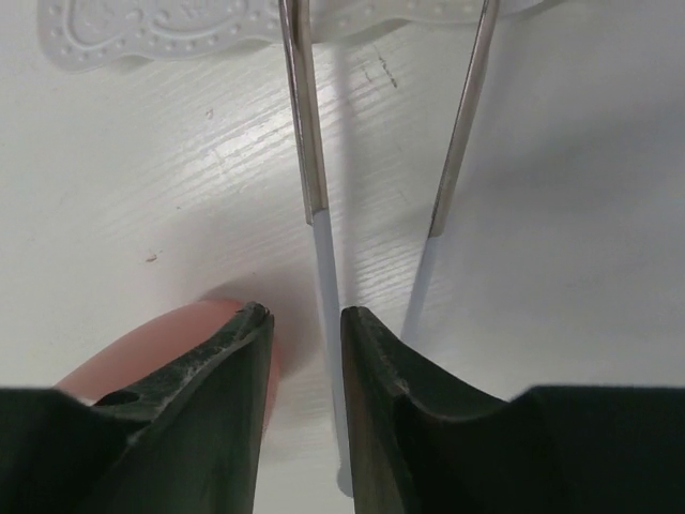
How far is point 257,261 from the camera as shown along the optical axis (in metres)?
0.227

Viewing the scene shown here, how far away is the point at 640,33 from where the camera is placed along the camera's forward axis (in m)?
0.165

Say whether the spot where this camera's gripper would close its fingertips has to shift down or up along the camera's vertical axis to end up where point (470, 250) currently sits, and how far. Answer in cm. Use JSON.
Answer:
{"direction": "up", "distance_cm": 2.1}

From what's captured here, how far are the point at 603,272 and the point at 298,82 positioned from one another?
148mm

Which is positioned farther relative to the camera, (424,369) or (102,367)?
(102,367)

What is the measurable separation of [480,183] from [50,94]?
0.210 m

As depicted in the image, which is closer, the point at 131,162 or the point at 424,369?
the point at 424,369

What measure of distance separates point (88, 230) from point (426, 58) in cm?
19.3

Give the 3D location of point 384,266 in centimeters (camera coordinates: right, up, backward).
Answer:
(1.9, -0.4, -21.3)

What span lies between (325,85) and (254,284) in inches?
3.99

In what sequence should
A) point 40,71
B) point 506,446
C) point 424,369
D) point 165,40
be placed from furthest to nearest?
1. point 40,71
2. point 165,40
3. point 424,369
4. point 506,446

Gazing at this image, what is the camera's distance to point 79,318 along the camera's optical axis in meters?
0.265

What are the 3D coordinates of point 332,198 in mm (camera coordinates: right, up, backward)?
(-5, 26, -208)

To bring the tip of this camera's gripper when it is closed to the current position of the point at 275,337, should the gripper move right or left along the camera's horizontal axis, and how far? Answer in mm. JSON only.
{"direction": "left", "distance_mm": 23}

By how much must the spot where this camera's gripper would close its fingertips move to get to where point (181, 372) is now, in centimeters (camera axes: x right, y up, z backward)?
(-1.8, -0.4, 6.3)

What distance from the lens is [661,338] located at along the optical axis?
0.198 metres

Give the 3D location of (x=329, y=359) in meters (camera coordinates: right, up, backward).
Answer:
(-0.007, -0.052, -0.238)

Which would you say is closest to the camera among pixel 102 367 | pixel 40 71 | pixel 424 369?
pixel 424 369

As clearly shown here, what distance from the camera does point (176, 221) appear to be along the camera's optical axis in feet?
0.752

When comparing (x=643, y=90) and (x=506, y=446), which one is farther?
(x=643, y=90)

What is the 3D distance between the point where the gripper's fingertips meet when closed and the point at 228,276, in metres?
0.097

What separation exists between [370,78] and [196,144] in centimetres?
8.6

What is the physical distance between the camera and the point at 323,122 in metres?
0.198

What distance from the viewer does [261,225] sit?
0.220 meters

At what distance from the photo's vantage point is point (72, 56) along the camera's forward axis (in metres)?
0.189

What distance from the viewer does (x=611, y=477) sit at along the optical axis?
0.031 m

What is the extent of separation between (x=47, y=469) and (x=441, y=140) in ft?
0.590
